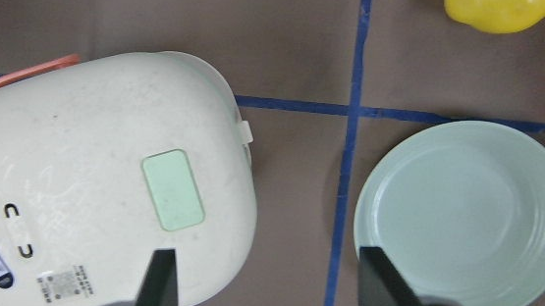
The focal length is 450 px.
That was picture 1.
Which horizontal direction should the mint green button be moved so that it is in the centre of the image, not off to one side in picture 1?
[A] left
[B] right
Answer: [B]
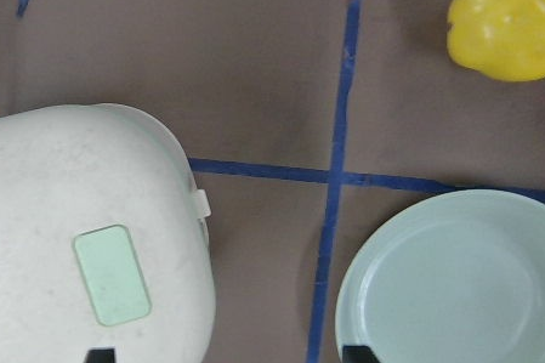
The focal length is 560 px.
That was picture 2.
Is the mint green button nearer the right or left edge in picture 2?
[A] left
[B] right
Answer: [A]
